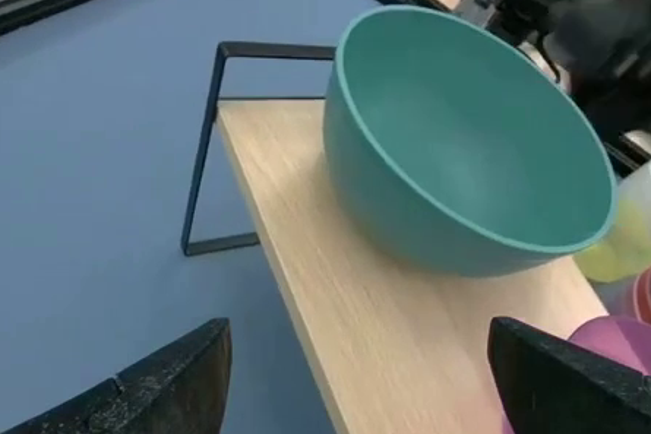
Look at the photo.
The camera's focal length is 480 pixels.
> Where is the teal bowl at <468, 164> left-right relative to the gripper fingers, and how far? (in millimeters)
right 80 mm
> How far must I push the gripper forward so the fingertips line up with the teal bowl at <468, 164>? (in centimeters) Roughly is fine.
approx. 19 cm
